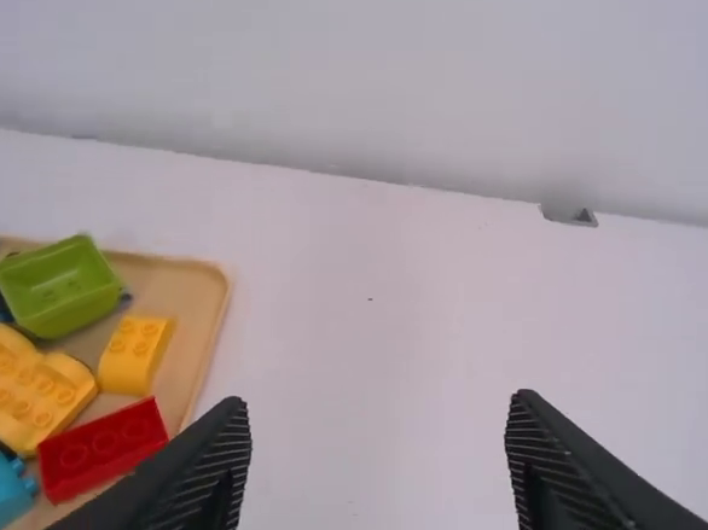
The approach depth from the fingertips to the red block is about 12.4 centimeters.
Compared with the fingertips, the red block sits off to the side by 15.9 centimeters to the left.
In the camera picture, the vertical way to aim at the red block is down.
